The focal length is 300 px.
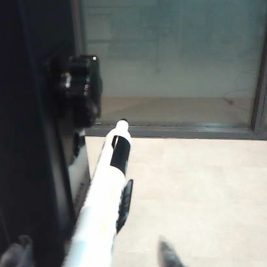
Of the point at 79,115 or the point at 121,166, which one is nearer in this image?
the point at 79,115

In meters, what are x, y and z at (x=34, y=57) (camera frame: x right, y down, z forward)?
(-0.025, -0.019, 0.076)

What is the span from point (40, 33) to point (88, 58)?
1.8 centimetres

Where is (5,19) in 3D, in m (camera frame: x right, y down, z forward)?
(-0.030, -0.027, 0.070)

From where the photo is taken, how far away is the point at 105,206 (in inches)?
4.37

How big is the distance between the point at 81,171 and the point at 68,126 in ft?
0.09

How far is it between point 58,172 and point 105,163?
0.04 meters

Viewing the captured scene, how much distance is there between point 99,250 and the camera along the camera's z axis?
3.78 inches

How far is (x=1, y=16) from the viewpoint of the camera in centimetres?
7.0

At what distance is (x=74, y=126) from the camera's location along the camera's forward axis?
0.10m

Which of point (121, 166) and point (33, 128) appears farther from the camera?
point (121, 166)

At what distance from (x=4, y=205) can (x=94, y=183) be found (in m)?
0.04

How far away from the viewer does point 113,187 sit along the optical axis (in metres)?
0.12

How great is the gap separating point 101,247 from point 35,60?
0.06 meters

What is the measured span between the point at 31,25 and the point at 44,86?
0.051 ft

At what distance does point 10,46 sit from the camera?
2.89 inches

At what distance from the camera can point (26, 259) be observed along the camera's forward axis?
0.287 feet

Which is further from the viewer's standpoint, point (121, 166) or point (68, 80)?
point (121, 166)

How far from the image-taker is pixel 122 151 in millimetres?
142

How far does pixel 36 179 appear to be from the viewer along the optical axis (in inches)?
3.62

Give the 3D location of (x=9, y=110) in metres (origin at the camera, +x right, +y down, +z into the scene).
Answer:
(-0.034, -0.006, 0.082)
